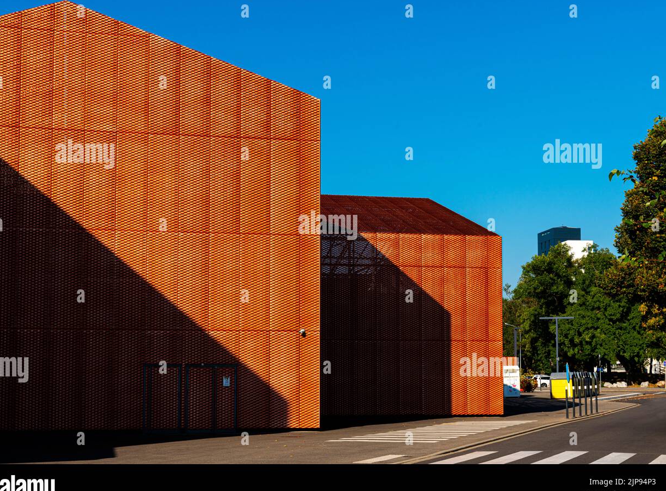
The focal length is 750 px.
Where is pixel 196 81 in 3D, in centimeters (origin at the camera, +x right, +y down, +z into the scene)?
(-535, -641, 2945)

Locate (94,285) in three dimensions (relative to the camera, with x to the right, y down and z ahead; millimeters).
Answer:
(-8943, 1491, 28100)

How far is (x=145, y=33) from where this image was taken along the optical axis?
2926cm

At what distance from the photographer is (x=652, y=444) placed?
22.5 metres

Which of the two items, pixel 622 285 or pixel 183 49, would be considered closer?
pixel 183 49

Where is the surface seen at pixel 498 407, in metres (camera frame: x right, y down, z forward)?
(8.36, 8.18, 37.93)

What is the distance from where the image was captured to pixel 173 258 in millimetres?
28502

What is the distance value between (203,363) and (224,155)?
26.5 feet

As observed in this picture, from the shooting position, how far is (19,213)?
91.7ft

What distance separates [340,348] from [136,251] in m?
12.7

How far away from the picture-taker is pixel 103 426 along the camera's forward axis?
2742 centimetres

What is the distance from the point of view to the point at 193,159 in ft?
95.3

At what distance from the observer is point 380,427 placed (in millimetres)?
30754

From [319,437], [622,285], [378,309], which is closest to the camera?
[319,437]

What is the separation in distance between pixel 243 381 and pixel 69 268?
25.5 feet

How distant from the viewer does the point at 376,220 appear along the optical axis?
40.3 meters

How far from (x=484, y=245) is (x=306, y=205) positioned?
1322 centimetres

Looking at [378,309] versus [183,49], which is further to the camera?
[378,309]

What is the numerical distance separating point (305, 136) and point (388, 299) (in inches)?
441

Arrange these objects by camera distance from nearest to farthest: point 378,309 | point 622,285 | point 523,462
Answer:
point 523,462
point 378,309
point 622,285

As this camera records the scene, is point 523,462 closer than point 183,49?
Yes

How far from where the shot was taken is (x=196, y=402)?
28.1 meters

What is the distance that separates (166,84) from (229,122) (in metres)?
2.81
